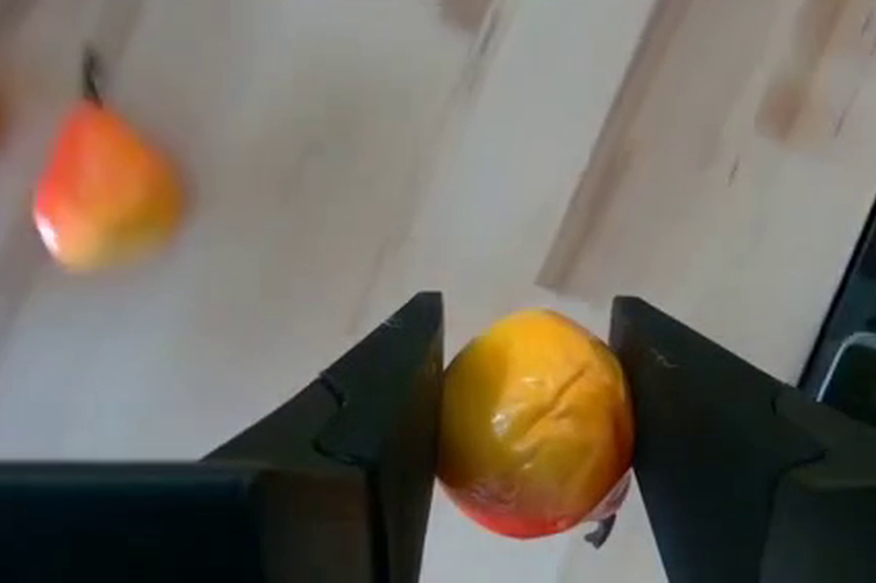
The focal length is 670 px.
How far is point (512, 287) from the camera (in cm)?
19.1
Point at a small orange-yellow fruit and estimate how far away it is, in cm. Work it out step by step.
Pixel: (534, 425)
Opposite edges: (535, 310), (535, 538)
Span in the image = 538 - 310 = 228 px
Real span: about 3.1 cm
Depth = focal length * real span / span in the image = 670 * 3.1 / 228 = 9.1 cm
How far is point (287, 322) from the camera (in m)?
0.180
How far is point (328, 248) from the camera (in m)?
0.180
